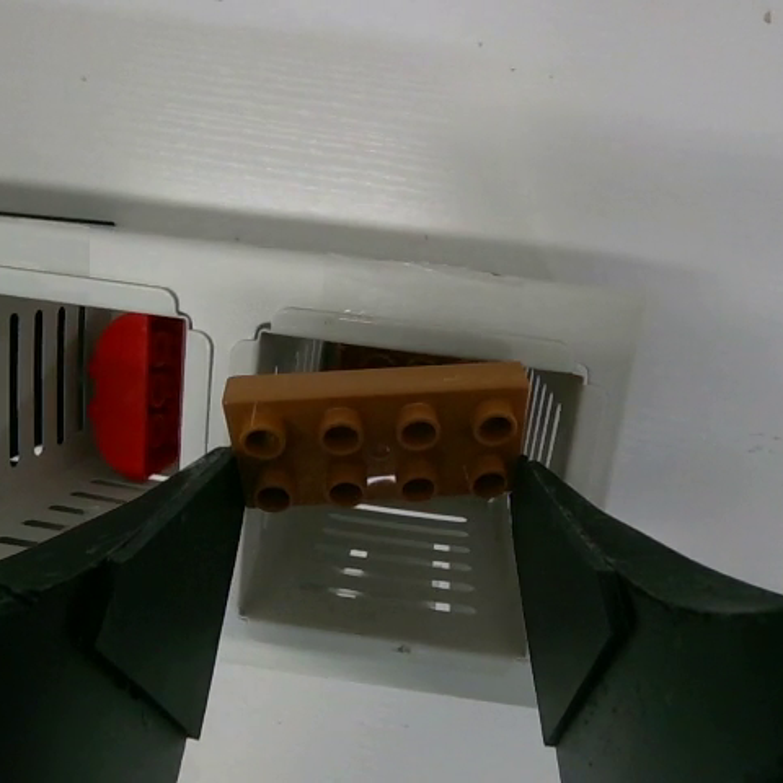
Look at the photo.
i wonder if the item at (377, 429) is wider than 2 in
Return a boolean.
false

What's the span of the item at (377, 429) along its longest direction?
2.4 in

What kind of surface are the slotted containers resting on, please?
A plain white surface

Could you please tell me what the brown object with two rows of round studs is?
A toy building brick

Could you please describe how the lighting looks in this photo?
The lighting is fairly dim and soft, with gentle shadows.

